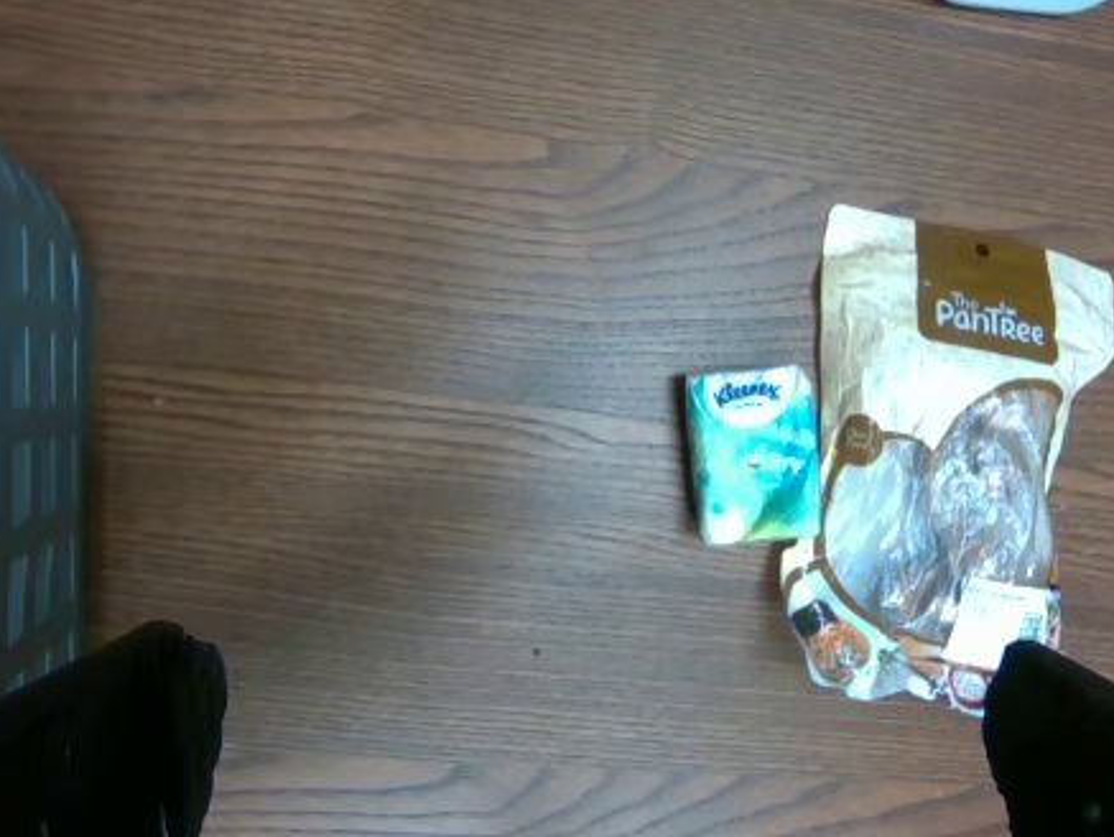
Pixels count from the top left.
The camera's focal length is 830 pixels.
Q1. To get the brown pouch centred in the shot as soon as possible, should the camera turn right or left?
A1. right

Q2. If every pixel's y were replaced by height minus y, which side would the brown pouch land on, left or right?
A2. right

